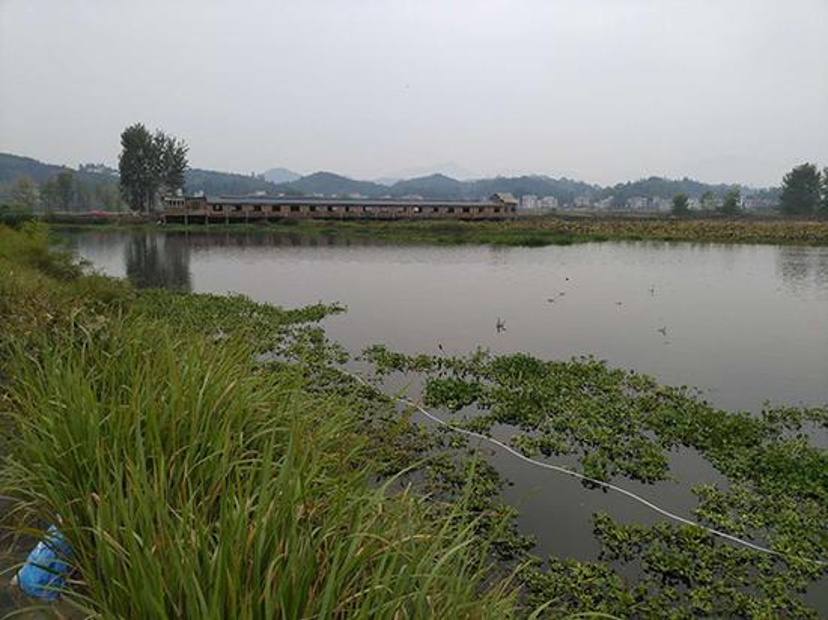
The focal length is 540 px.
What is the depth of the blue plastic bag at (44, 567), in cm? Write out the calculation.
Endpoints: (62, 533), (23, 592)
Physical size ~ 37.1 cm
Size in the image = sqrt((62 - 23)**2 + (592 - 533)**2) = 71 px
Distance from the camera = focal length * physical size / size in the image = 540 * 37.1 / 71 = 282.2 cm
